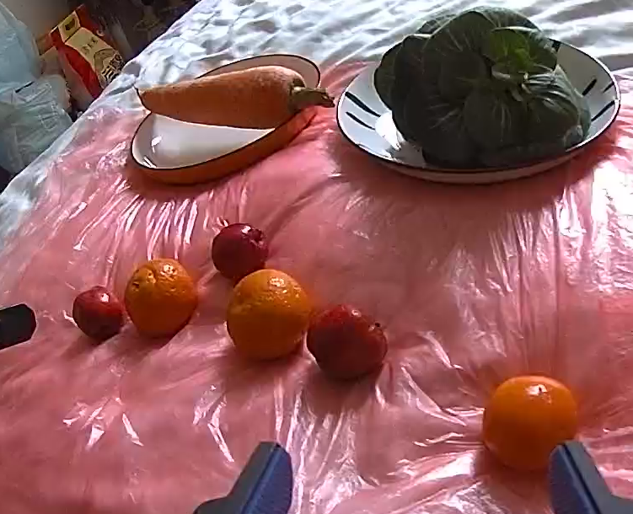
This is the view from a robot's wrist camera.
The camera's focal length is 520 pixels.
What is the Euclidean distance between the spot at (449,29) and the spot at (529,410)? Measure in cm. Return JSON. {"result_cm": 21.0}
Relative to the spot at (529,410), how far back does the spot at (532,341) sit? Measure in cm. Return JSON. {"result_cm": 3.8}
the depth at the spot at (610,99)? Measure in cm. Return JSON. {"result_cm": 29.1}
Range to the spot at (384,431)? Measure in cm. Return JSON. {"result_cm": 20.2}
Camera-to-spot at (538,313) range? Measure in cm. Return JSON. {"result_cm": 21.2}
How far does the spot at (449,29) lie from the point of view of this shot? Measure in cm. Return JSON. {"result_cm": 26.8}
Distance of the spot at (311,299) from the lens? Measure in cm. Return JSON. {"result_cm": 27.2}
